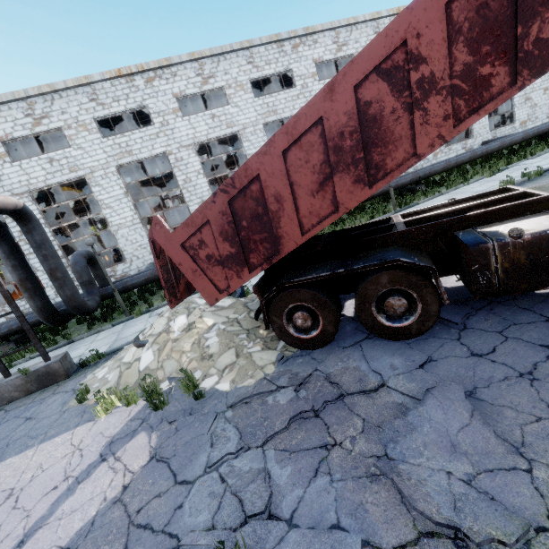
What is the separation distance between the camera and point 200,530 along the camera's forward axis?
9.79 ft

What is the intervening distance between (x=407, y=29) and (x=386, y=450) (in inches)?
182

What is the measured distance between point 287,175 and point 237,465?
386 cm

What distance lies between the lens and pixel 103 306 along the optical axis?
15370 mm

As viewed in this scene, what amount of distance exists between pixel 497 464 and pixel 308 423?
6.57 feet

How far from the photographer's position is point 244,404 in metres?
4.59

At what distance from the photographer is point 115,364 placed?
7682 millimetres

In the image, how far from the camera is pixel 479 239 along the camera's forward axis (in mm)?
3776

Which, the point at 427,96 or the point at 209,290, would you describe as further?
the point at 209,290

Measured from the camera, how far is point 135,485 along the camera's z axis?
3792 mm

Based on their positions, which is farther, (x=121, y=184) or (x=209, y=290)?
(x=121, y=184)

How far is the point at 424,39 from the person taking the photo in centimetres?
311

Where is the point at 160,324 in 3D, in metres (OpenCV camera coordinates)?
(-2.69, 1.18, 6.82)

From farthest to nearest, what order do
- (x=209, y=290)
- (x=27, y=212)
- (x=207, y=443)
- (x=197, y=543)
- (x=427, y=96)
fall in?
(x=27, y=212) > (x=209, y=290) > (x=207, y=443) > (x=427, y=96) > (x=197, y=543)

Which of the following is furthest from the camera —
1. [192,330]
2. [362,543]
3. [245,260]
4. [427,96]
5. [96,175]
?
[96,175]

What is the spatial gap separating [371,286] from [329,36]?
20.4m

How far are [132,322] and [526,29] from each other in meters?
12.2

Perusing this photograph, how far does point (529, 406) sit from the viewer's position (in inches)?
120

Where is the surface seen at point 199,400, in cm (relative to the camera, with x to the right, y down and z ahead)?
(-131, 220, 503)

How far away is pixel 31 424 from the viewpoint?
6204mm

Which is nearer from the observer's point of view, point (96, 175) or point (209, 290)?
point (209, 290)

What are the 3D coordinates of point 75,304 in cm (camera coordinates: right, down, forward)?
(-715, 106, 1040)

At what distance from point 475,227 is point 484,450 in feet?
9.76
